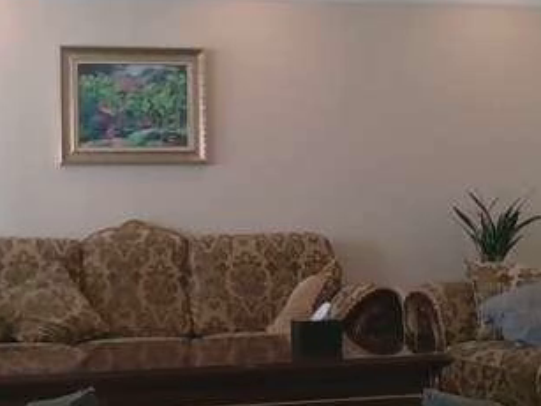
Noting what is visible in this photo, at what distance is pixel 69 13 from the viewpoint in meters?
3.71

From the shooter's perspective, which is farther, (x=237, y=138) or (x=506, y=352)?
(x=237, y=138)

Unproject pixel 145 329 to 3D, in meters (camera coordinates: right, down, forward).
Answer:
(-0.602, 0.607, 3.249)

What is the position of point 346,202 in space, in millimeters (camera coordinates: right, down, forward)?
(417, 1, 3888)

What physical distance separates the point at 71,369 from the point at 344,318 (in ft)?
4.66

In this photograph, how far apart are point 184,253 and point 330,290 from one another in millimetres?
819

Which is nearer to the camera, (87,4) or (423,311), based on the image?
(423,311)

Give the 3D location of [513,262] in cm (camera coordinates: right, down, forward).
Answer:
(136.5, 33.9, 395.0)

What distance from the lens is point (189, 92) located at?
3.78 m

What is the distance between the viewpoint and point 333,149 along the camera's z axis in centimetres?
391.2

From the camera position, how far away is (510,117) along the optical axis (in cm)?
414.6

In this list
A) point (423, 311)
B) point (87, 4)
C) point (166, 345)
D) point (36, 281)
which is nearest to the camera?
point (166, 345)

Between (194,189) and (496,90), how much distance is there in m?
1.87

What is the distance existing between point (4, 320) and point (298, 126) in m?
1.88

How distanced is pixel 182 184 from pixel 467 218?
5.354ft

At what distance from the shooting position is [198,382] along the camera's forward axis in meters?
1.61

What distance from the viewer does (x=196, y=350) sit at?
1961mm

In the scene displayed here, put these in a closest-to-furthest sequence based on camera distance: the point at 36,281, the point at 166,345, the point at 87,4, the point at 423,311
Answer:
the point at 166,345 < the point at 423,311 < the point at 36,281 < the point at 87,4

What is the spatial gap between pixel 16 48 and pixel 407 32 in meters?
2.19

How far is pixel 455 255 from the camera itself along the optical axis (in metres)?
3.92

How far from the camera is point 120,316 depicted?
10.637 ft

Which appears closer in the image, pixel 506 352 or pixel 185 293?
pixel 506 352

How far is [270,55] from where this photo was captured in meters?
3.91
